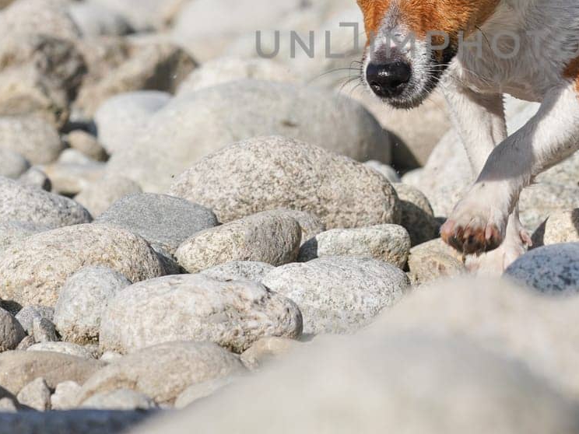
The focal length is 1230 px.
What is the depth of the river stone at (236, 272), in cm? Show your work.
Opposite edges: (200, 271), (268, 272)
Real size ≈ 23.3 cm
Apparent size = √((268 − 200)² + (272 − 271)²) = 68 px
Depth = focal length × real size ÷ apparent size = 1230 × 23.3 ÷ 68 = 421.5 cm
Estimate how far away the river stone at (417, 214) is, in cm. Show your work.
Opposite edges: (397, 182), (428, 241)
Real size ≈ 28.9 cm
Apparent size = √((428 − 397)² + (241 − 182)²) = 67 px
Depth = focal length × real size ÷ apparent size = 1230 × 28.9 ÷ 67 = 530.6 cm
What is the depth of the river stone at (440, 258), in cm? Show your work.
Opposite edges: (408, 275), (463, 261)
Real size ≈ 21.2 cm
Apparent size = √((463 − 408)² + (275 − 261)²) = 57 px
Depth = focal length × real size ÷ apparent size = 1230 × 21.2 ÷ 57 = 457.5 cm
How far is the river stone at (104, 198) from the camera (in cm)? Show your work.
Opposite edges: (83, 206), (132, 179)
Real size ≈ 25.9 cm
Apparent size = √((132 − 83)² + (206 − 179)²) = 56 px
Depth = focal length × real size ÷ apparent size = 1230 × 25.9 ÷ 56 = 568.9 cm
